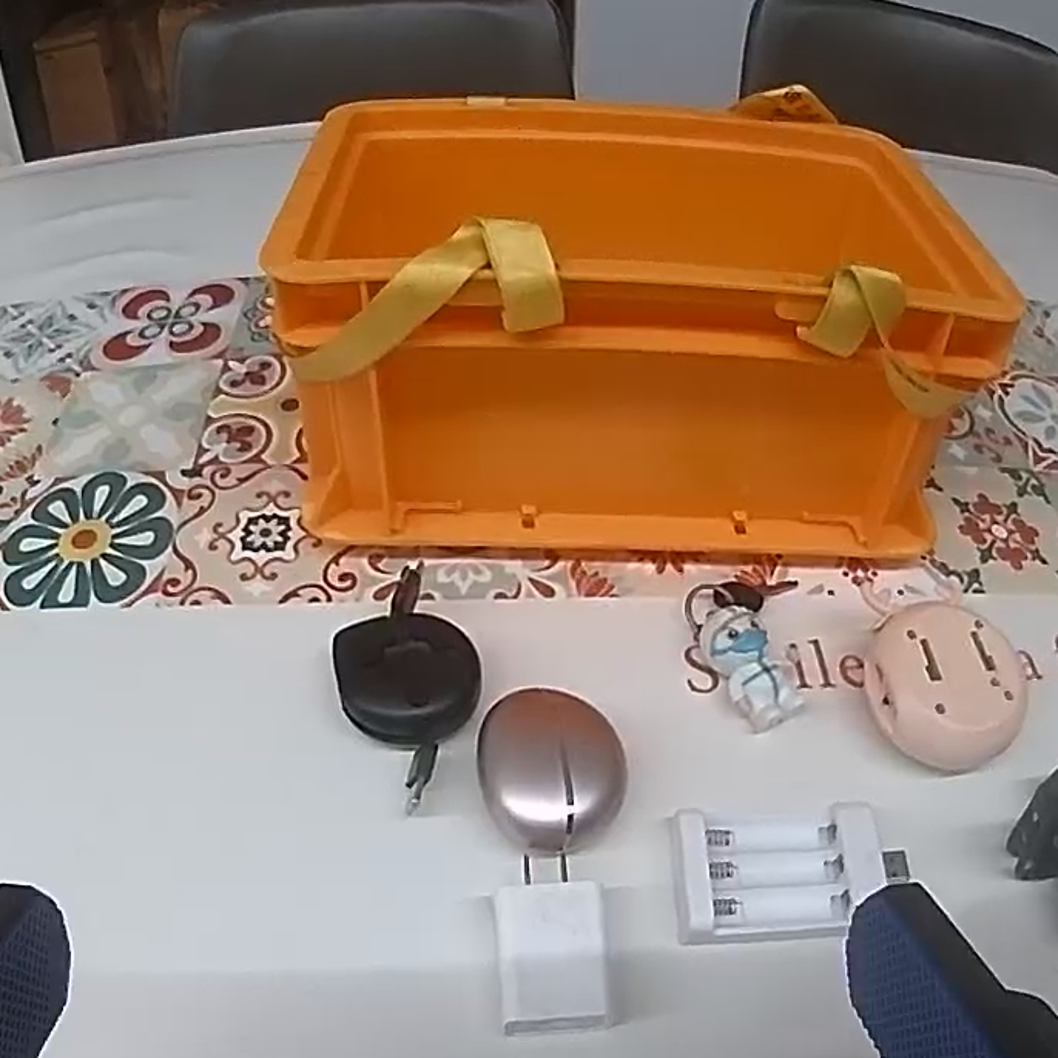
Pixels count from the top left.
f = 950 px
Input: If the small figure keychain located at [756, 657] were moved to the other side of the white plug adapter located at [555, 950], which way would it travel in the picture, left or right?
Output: left
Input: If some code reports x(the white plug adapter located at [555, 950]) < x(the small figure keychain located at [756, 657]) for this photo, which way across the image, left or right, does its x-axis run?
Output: right
